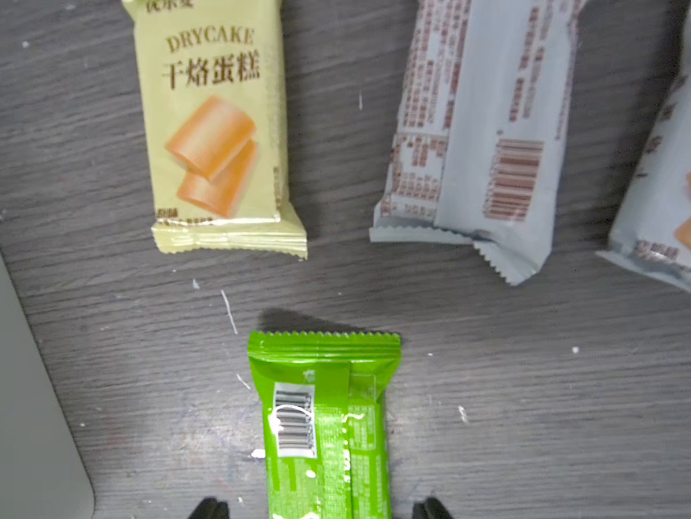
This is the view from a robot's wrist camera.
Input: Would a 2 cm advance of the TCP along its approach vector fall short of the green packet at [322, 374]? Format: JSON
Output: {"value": true}
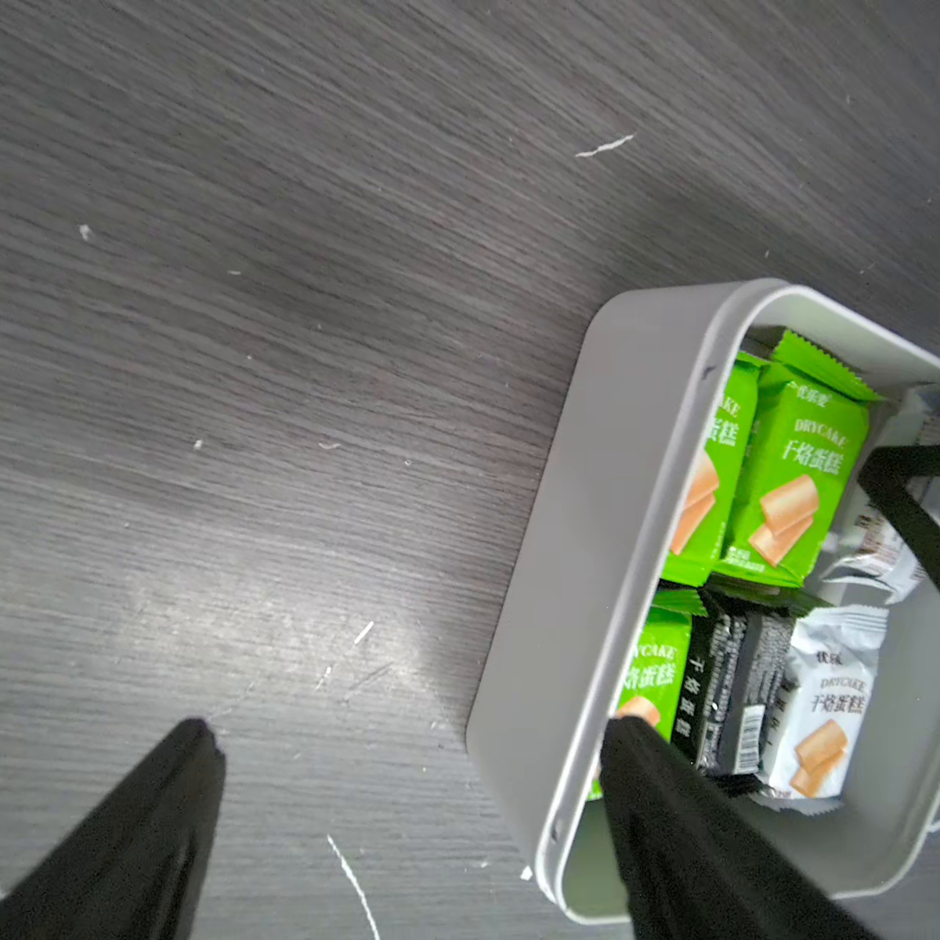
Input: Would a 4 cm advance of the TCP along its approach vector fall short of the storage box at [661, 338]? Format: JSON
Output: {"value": true}
